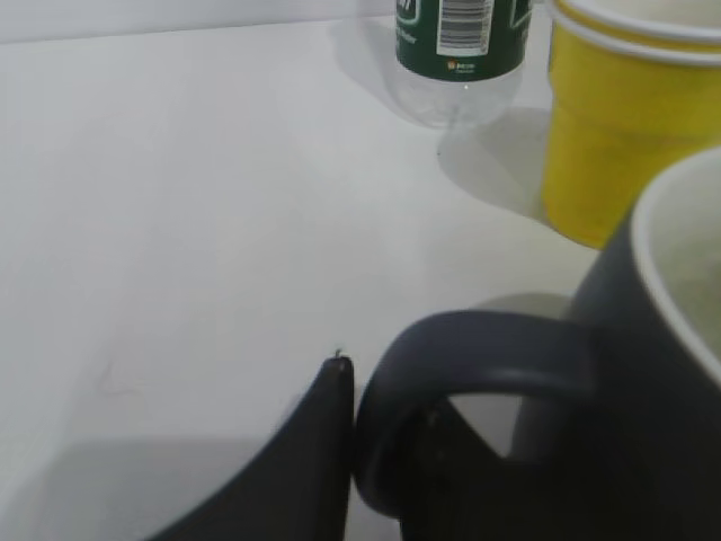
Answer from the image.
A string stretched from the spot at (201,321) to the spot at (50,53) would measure 23.6 cm.
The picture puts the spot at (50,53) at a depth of 32.2 cm.
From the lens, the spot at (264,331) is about 17.4 cm away.
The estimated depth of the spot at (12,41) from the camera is 33.8 cm.
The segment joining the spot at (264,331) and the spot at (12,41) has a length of 28.8 cm.
